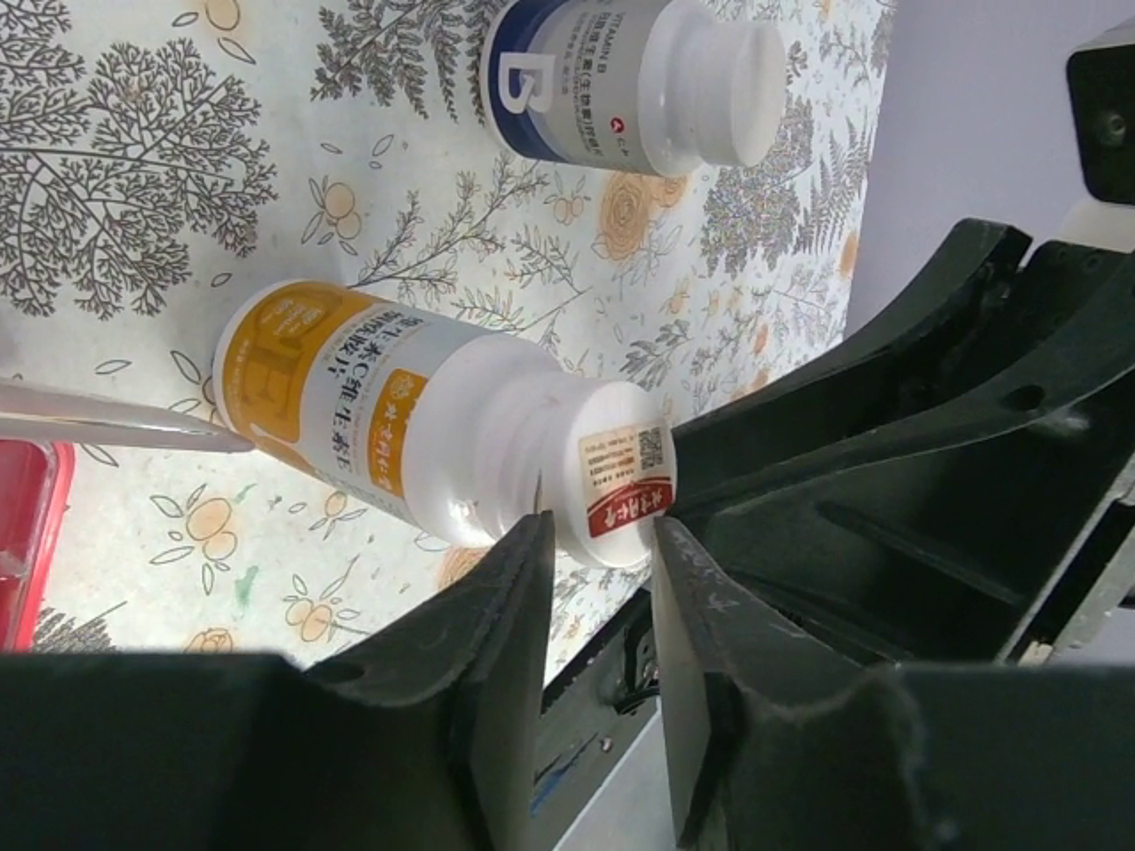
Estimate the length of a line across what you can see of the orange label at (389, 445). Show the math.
Physical span ≈ 2.5 cm
Endpoints: (381, 488), (404, 372)
Span in pixels = √((404 - 381)² + (488 - 372)²) = 118 px
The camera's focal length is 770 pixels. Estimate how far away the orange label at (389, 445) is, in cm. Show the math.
Distance from the camera = focal length · physical span / span in pixels = 770 · 2.5 / 118 = 16.3 cm
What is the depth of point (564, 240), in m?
0.307
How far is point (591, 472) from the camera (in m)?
0.143
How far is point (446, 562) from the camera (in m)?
0.302
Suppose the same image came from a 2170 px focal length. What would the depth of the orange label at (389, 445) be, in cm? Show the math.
Distance from the camera = focal length · physical span / span in pixels = 2170 · 2.5 / 118 = 46.0 cm
